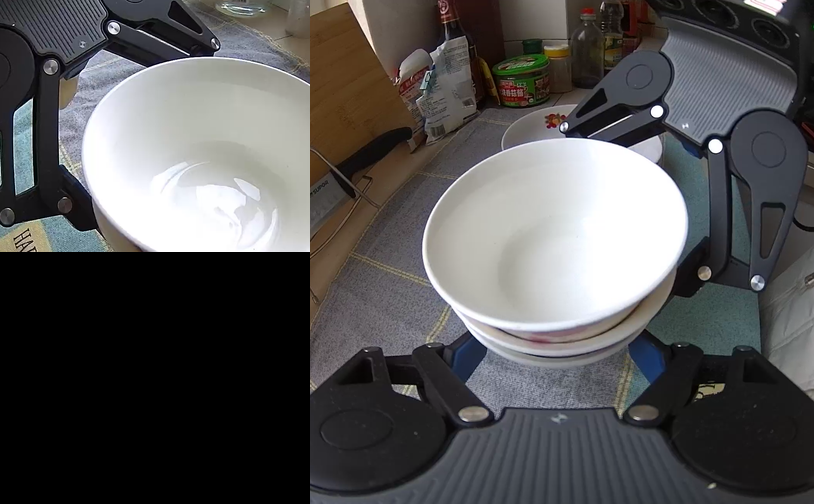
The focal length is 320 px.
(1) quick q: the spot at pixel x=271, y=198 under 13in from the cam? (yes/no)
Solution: yes
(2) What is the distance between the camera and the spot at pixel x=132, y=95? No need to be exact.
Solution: 5in
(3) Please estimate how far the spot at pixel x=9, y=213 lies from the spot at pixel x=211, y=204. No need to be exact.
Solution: 4in
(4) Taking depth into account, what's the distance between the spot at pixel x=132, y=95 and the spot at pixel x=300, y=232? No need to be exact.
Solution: 3in
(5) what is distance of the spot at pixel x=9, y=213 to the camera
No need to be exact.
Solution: 5in
